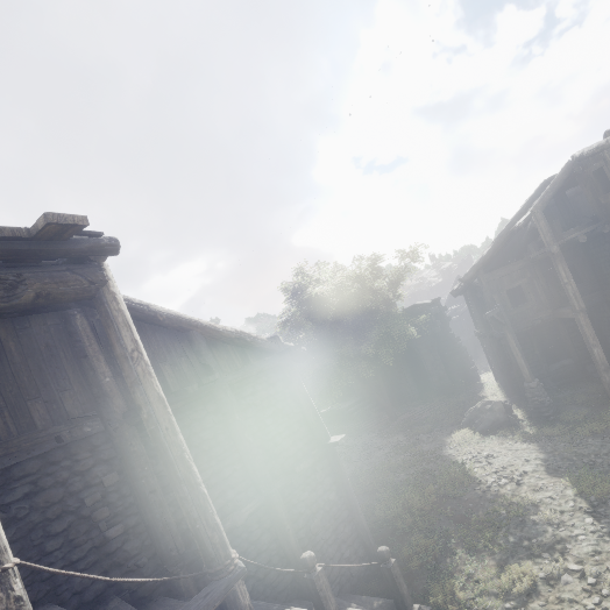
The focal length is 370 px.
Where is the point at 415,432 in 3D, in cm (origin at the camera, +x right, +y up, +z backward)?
(563, -657, -1848)

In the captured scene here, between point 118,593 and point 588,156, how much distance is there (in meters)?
19.3

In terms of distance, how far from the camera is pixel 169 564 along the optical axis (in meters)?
6.78

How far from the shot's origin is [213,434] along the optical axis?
8.52 metres

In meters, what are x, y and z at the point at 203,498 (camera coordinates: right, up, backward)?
(-1.53, -2.94, -5.54)

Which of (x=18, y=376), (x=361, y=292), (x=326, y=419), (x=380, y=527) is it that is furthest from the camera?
(x=326, y=419)

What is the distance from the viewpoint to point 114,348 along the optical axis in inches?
229

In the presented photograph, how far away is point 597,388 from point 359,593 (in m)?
14.2

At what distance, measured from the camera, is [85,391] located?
715 cm

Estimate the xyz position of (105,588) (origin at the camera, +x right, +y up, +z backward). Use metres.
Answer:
(-3.32, -4.74, -6.10)

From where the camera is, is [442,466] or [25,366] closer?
[25,366]

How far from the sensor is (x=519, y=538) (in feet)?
29.5

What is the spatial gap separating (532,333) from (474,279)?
4.67 m

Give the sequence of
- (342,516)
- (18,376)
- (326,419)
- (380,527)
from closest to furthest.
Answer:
(18,376), (342,516), (380,527), (326,419)

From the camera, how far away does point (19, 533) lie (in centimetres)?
571

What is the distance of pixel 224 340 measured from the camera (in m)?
9.73

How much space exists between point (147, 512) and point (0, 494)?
89.9 inches

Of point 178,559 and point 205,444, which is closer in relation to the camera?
point 178,559

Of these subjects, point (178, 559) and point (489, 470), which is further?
point (489, 470)

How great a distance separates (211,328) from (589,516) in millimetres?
10554

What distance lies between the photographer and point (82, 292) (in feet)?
18.7

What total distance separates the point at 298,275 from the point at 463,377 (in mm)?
15244

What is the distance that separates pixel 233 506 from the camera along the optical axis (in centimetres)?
806
